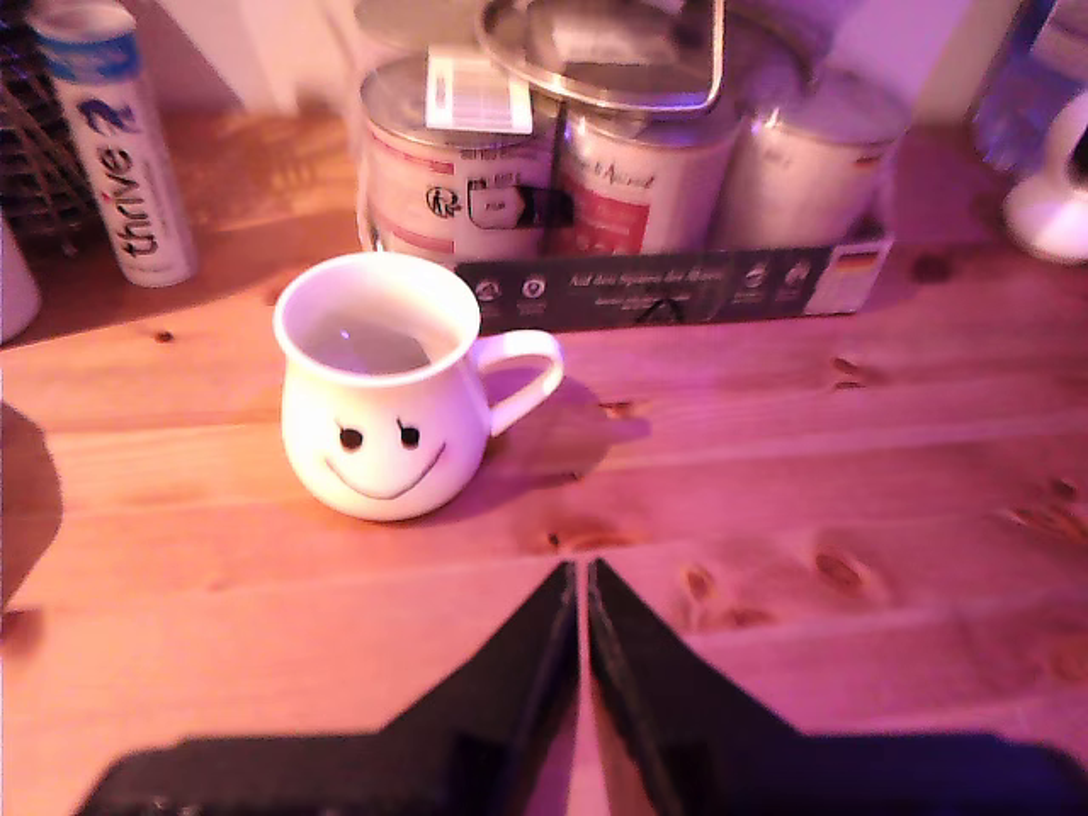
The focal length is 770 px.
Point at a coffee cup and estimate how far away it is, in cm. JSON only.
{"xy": [381, 410], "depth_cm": 29.5}
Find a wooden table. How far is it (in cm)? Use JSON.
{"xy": [816, 459], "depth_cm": 40.1}
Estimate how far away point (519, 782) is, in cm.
8.1
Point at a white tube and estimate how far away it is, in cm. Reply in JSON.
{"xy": [118, 153], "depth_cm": 38.4}
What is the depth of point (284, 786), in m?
0.055
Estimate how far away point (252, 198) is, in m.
0.518
